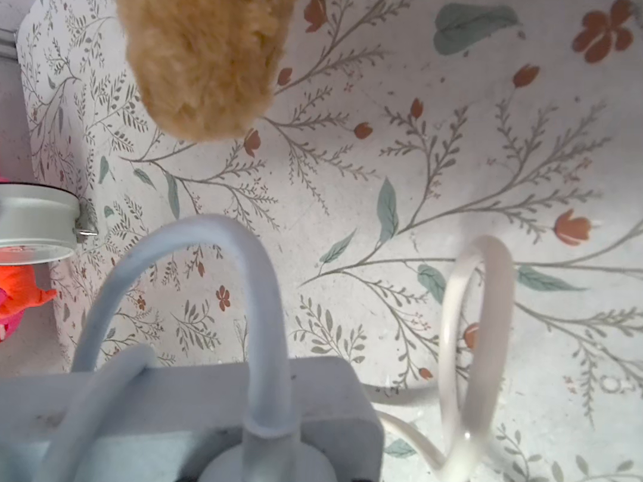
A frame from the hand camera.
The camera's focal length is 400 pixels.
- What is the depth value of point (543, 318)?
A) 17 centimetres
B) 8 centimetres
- A) 17 centimetres
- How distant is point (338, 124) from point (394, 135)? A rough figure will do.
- 3 centimetres
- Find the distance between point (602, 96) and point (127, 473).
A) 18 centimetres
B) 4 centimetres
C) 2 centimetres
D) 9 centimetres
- A) 18 centimetres
